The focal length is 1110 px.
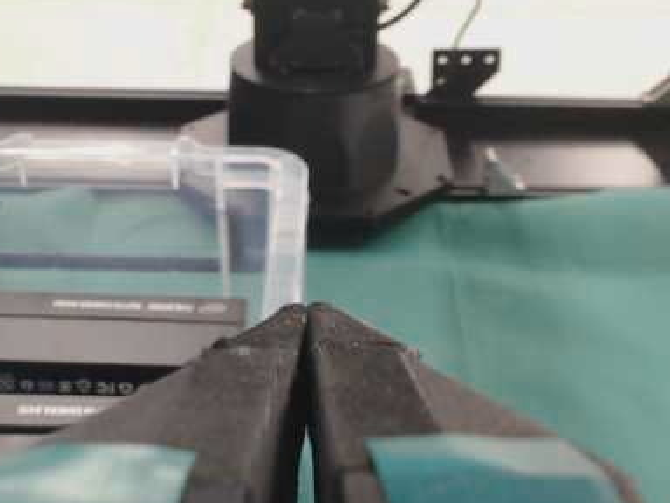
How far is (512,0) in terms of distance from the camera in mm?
2586

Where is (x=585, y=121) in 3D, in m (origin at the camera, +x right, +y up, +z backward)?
(0.189, 0.098, -0.853)

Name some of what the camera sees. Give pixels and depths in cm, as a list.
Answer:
- case [274, 168]: 49.3 cm

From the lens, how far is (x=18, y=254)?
0.527 metres

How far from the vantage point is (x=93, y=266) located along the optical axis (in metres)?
0.535

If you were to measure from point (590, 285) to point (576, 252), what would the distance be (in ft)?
0.096

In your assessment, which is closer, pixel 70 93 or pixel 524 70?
pixel 70 93

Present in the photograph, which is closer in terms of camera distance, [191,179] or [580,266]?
[191,179]

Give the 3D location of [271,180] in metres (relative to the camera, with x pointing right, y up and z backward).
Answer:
(-0.028, 0.031, -0.494)

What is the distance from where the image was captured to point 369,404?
8.6cm

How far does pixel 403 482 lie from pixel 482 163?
0.730 metres

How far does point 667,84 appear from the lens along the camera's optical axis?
84.9 centimetres

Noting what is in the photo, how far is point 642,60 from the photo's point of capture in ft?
7.494

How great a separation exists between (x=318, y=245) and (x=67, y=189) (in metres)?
0.230

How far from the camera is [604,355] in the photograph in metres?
0.134

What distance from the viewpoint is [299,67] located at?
28.10 inches

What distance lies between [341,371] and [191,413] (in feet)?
0.060

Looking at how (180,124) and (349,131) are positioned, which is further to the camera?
(180,124)
